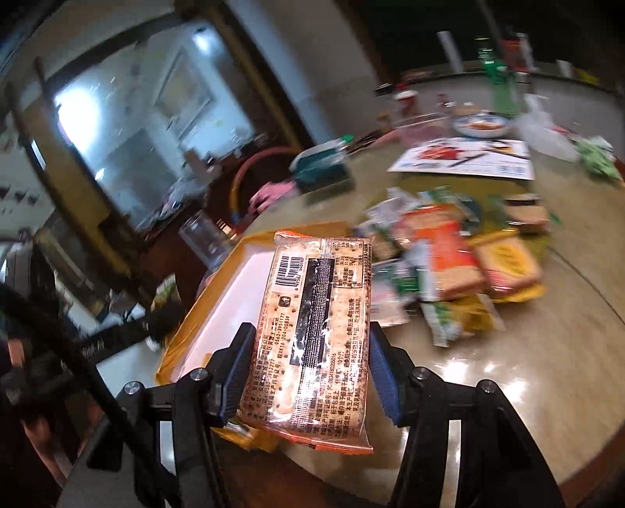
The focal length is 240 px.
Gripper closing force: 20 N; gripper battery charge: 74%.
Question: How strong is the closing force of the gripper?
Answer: The gripper's closing force is 20 N.

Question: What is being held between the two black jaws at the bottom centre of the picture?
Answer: A packaged snack in a clear wrapper

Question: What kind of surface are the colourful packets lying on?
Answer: A shiny, beige-brown tabletop

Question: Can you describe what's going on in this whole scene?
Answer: A black gripper holds a wrapped snack pack with a barcode and printed text facing the camera. Behind it, a table is cluttered with more colourful packets, a printed sheet, a bowl and a green bottle. A large framed mirror on the left reflects a bright light and part of the room.

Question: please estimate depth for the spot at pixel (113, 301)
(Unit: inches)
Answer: about 66.9 in

